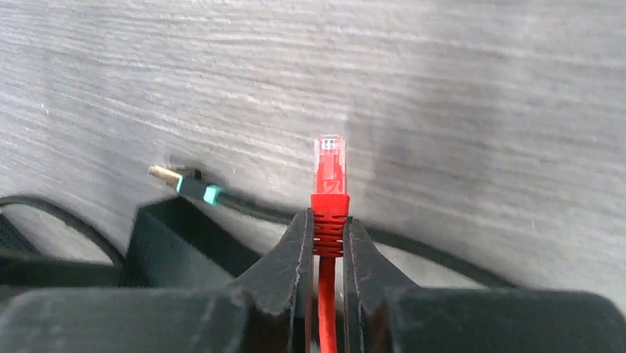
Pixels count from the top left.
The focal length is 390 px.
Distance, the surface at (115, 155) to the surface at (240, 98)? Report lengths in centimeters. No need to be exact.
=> 11 cm
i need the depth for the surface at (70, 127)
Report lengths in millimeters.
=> 270 mm
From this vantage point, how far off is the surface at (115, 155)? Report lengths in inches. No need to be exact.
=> 10 in
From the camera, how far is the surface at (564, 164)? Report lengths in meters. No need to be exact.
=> 0.13 m
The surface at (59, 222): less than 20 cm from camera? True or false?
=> false
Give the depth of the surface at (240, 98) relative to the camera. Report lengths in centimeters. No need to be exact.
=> 19 cm
